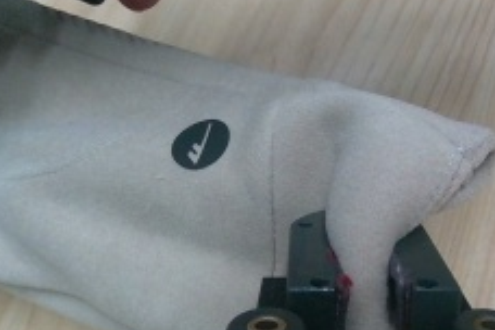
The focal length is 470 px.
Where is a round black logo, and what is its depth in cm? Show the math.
Location: (200, 144)
Opposite edges: (174, 158), (228, 131)
Size in pixels = sqrt((228 - 174)**2 + (158 - 131)**2) = 60 px
Physical size ~ 1.7 cm
Depth = focal length * physical size / size in pixels = 470 * 1.7 / 60 = 13.3 cm
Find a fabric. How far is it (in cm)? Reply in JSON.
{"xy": [127, 196], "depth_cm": 13.6}
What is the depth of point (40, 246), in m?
0.146
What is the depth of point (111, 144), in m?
0.141
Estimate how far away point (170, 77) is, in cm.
15.0
